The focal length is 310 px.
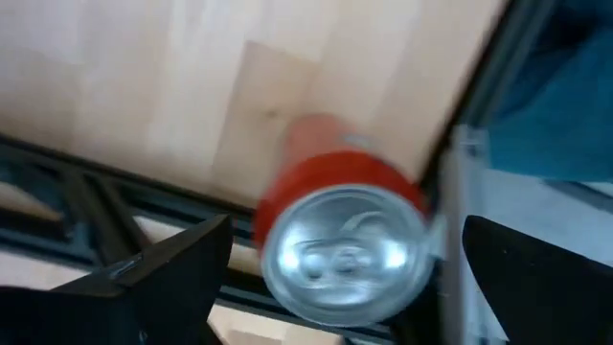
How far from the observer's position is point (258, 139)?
216mm

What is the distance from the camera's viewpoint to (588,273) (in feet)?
0.209

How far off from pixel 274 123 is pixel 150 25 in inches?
3.75

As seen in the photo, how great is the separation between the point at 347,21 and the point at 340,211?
13.8cm

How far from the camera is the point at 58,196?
17.5cm

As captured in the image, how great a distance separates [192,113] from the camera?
0.680 ft

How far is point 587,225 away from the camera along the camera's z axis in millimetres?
963

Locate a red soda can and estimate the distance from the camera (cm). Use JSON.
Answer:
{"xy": [345, 253], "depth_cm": 11.6}

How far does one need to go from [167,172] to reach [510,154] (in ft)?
1.861

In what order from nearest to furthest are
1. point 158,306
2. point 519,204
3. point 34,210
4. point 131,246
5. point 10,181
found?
1. point 158,306
2. point 131,246
3. point 10,181
4. point 34,210
5. point 519,204

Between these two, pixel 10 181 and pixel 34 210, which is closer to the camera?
pixel 10 181

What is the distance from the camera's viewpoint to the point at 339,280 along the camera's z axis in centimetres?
11.9

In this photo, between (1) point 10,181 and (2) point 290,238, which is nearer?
(2) point 290,238

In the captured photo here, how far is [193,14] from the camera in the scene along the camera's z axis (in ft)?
0.616

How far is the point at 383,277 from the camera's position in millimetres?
120

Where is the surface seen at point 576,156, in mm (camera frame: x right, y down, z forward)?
(447, -32, 513)

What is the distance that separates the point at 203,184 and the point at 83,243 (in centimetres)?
8.0

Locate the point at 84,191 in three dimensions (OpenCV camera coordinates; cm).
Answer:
(-12.9, 0.9, 17.7)
